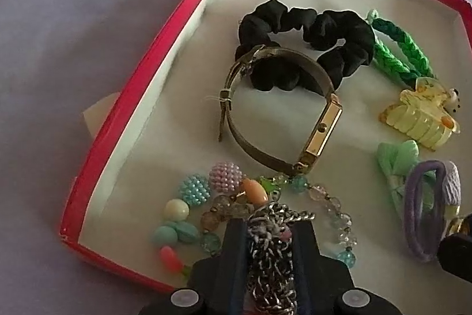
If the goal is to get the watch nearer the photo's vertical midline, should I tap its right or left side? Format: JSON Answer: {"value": "right"}
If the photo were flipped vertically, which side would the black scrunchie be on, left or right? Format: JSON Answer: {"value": "right"}
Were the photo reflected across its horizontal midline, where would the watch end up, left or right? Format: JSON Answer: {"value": "right"}
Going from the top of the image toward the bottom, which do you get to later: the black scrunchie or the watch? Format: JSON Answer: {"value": "the watch"}
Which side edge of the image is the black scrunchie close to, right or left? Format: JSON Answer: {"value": "right"}
